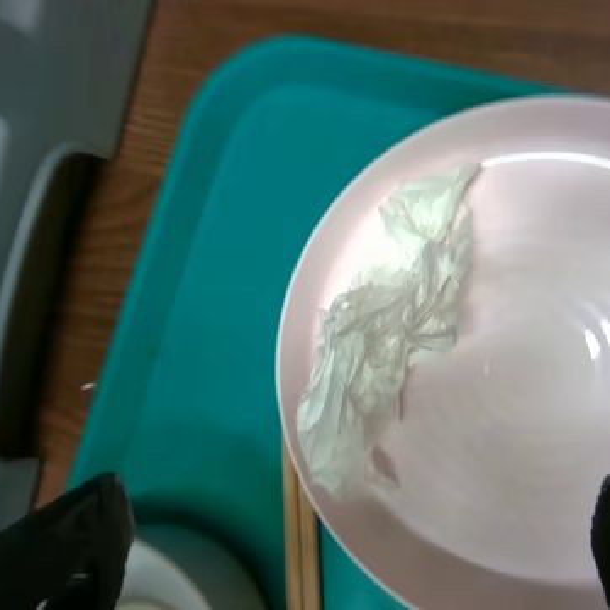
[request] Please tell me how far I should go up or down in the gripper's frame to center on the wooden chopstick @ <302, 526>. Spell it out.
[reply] Down eleven centimetres.
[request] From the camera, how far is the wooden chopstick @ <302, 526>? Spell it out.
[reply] Twenty-three centimetres.
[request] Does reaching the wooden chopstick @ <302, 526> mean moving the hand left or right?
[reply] Left.
